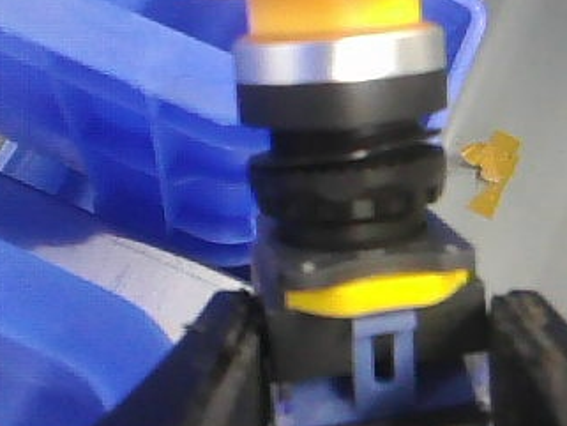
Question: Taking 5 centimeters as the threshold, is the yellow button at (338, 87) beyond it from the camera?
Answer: Yes.

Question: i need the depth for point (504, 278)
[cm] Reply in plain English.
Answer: Somewhere near 120.7 centimeters.

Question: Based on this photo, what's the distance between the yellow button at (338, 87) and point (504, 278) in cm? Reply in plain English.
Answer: I'd say 115.2 centimeters.

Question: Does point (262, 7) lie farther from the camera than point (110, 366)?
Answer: No.

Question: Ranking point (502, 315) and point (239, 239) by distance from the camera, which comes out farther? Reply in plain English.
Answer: Point (239, 239) is the more distant one.

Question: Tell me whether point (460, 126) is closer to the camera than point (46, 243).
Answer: No.

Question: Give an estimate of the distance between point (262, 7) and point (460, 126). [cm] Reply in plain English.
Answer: About 120.5 centimeters apart.

